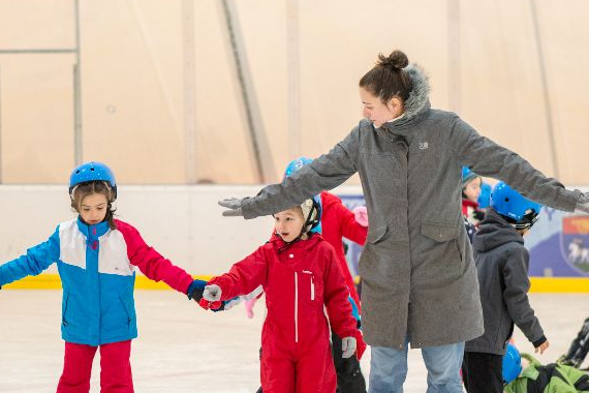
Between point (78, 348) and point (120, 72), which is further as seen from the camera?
point (120, 72)

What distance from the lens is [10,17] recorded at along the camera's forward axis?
2382 cm

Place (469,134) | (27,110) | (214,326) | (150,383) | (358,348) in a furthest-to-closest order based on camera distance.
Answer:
(27,110), (214,326), (150,383), (358,348), (469,134)

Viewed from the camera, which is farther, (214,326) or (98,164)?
(214,326)

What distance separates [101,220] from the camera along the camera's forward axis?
883 cm

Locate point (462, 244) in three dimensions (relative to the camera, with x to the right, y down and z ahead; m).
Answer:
(0.50, 0.14, 7.95)

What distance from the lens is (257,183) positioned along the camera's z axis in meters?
23.6

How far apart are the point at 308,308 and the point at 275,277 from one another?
0.49ft

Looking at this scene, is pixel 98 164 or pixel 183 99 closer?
pixel 98 164

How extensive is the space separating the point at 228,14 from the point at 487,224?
15.0m

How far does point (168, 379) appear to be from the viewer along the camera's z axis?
13.5 m

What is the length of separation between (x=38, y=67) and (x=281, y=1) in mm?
2219

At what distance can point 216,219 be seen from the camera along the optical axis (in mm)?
22702

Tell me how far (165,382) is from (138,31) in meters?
11.2

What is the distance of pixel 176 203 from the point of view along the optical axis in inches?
898

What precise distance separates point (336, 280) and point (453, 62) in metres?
15.1

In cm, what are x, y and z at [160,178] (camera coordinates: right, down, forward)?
(-120, -16, 2410)

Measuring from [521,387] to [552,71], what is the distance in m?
14.9

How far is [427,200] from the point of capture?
7893 millimetres

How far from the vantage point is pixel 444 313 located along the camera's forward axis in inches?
311

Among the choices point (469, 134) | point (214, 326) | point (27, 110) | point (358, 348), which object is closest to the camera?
point (469, 134)

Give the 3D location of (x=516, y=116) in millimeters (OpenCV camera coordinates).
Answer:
(1999, -722, 24190)

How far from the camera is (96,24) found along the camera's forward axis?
24.1 meters
